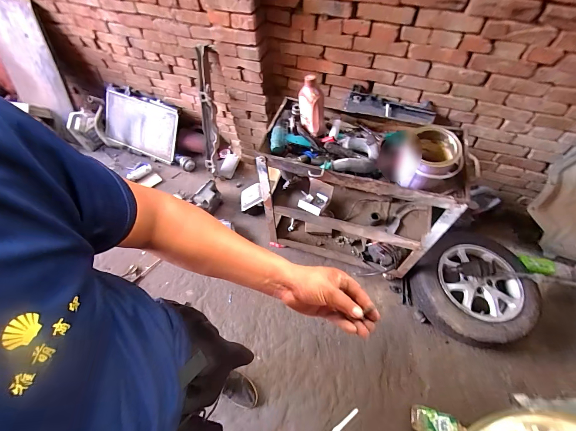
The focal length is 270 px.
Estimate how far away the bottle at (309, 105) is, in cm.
106.0
